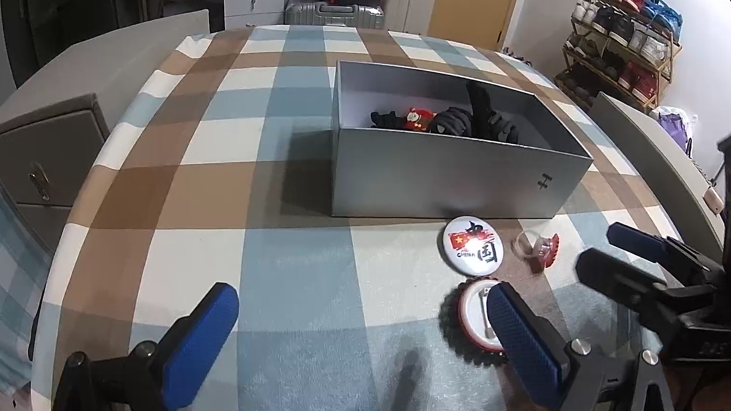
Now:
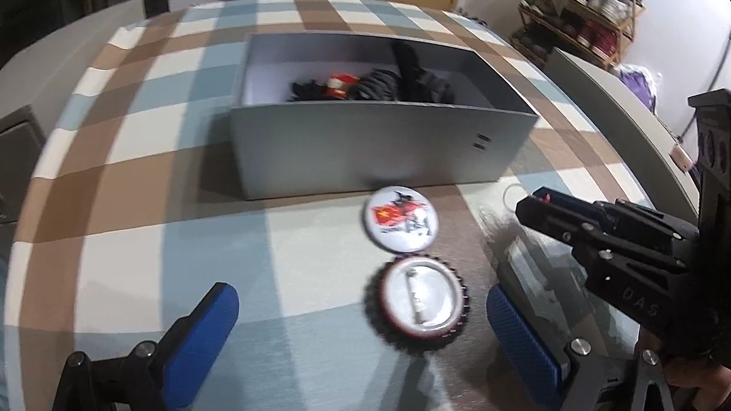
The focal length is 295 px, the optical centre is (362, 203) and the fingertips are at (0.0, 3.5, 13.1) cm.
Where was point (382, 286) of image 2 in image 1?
[459, 304]
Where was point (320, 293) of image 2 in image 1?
[399, 307]
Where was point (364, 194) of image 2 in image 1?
[440, 221]
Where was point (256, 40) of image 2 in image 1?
[343, 67]
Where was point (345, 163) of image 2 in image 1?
[425, 191]
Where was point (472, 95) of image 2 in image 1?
[533, 136]
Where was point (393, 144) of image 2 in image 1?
[472, 177]
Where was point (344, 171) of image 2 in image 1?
[423, 198]
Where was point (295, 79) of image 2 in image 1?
[376, 108]
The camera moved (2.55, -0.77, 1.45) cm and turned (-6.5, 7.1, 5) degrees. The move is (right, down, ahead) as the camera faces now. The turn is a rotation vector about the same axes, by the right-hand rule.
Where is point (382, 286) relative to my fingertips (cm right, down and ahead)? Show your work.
Match in image 1: (459, 304)
Lens distortion: too large to triangulate
Estimated depth ≈ 13.2 cm
Right of the camera = (x - centre x) × depth / focal length = (382 - 362) × 13.2 / 295 = 0.9 cm
Down from the camera = (y - centre y) × depth / focal length = (286 - 203) × 13.2 / 295 = 3.7 cm
From the fingertips = (right, down, depth) - fingertips = (0.9, 3.7, 13.2) - (0.0, 3.5, 13.1) = (0.9, 0.2, 0.1) cm
Would closing now pinch that exact spot? yes
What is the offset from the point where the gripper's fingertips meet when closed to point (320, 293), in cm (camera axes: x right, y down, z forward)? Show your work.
Match in image 1: (399, 307)
Lens distortion: too large to triangulate
Estimated depth ≈ 13.7 cm
Right of the camera = (x - centre x) × depth / focal length = (320 - 362) × 13.7 / 295 = -2.0 cm
Down from the camera = (y - centre y) × depth / focal length = (293 - 203) × 13.7 / 295 = 4.2 cm
From the fingertips = (right, down, depth) - fingertips = (-2.0, 4.2, 13.7) - (0.0, 3.5, 13.1) = (-2.0, 0.7, 0.6) cm
Would closing now pinch that exact spot? maybe
